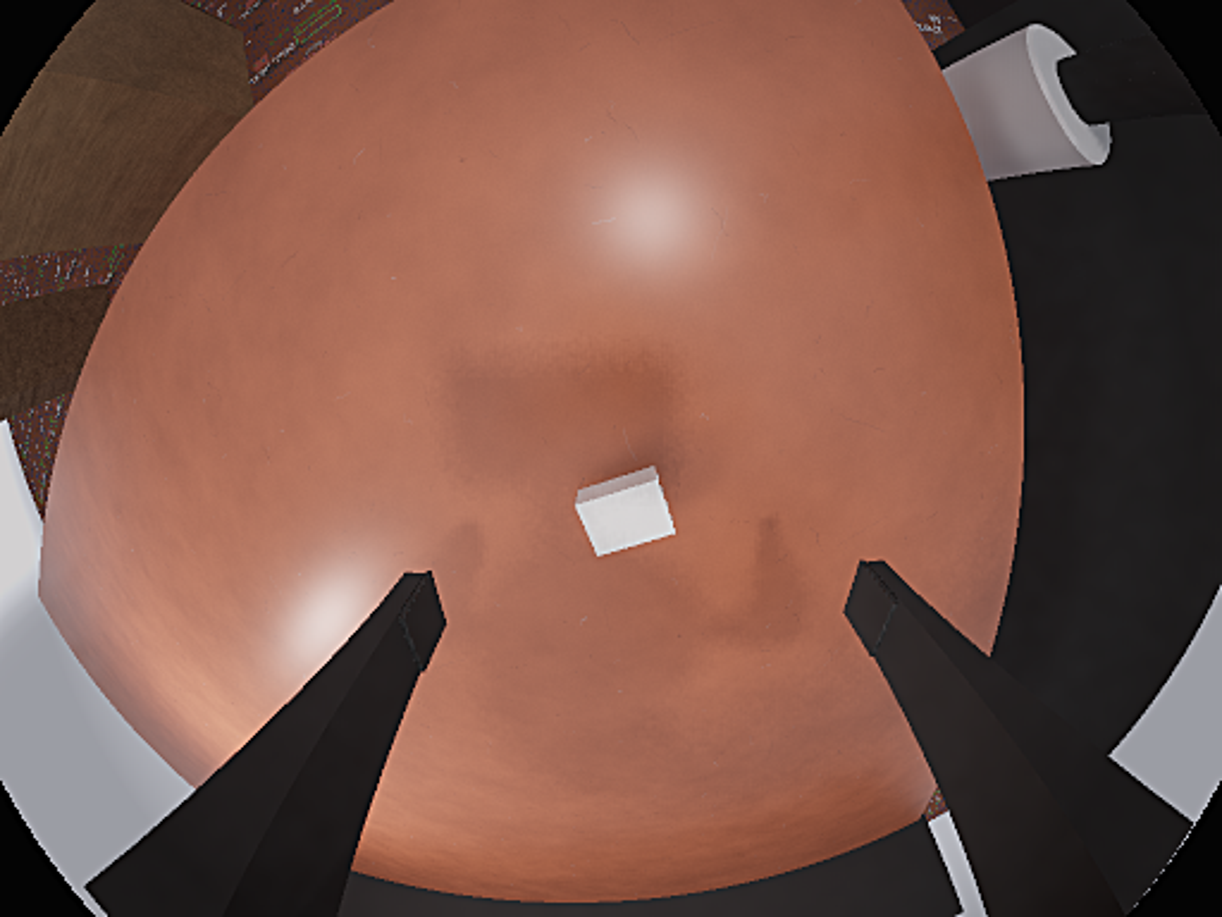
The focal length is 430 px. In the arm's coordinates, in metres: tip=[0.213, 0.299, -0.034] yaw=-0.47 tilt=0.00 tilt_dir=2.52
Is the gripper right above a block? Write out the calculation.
Block: at (624, 512)
Spot straight below the gripper: (640, 496)
Error right in the image ≈ -0.006 m
Error up in the image ≈ -0.006 m
Image right, in the arm's axes = (cos(yaw), sin(yaw)) = (cos(-0.47), sin(-0.47)) = (0.892, -0.453)
Image up, in the arm's axes = (-sin(yaw), cos(yaw)) = (0.453, 0.892)
Move = error right × image right + error up × image up = -0.006 × (0.892, -0.453) + (-0.006) × (0.453, 0.892) = (-0.008, -0.003) m
Target = tip + move = (0.213, 0.299) + (-0.008, -0.003) = (0.205, 0.296) m
Length of the move = √((-0.008)² + (-0.003)²) = 0.009 m
Lined up (within 0.02 m)? 0.009 < 0.02, so yes
